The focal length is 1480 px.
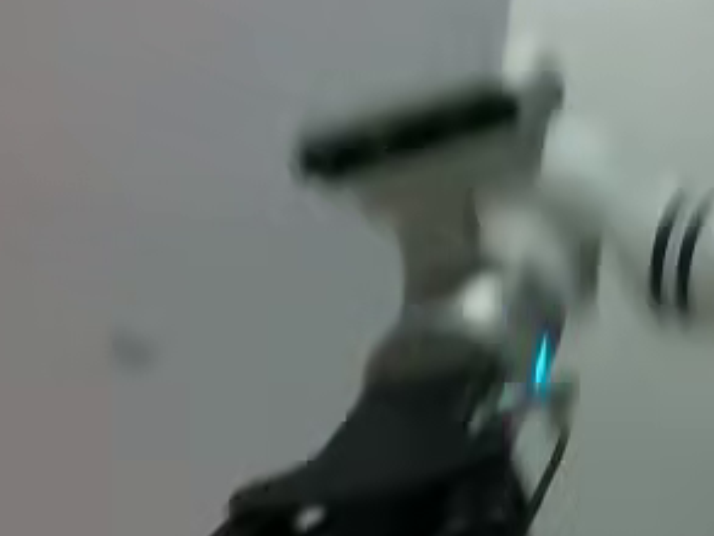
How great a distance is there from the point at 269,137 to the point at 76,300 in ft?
0.515

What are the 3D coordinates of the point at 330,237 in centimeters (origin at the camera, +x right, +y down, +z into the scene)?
(-1.6, -1.9, 91.2)

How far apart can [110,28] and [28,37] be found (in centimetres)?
5.3

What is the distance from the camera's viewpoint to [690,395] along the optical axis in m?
2.744

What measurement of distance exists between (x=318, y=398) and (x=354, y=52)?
0.214 m

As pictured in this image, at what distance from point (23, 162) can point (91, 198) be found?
49 millimetres

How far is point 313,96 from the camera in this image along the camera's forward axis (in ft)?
3.020

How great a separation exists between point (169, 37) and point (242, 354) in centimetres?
20.2

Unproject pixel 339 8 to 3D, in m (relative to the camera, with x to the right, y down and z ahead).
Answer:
(-0.010, -0.159, 0.923)

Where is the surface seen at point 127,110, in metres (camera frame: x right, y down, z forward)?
(-0.142, -0.097, 0.935)

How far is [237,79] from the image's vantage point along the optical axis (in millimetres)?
927

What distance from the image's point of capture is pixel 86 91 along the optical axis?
0.939 m

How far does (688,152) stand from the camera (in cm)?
249.7

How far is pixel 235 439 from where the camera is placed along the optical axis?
0.909m

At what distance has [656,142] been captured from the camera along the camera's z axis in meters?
2.505

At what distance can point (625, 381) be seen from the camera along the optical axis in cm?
275.4

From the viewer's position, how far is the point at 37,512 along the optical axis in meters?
0.923

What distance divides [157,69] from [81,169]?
78mm
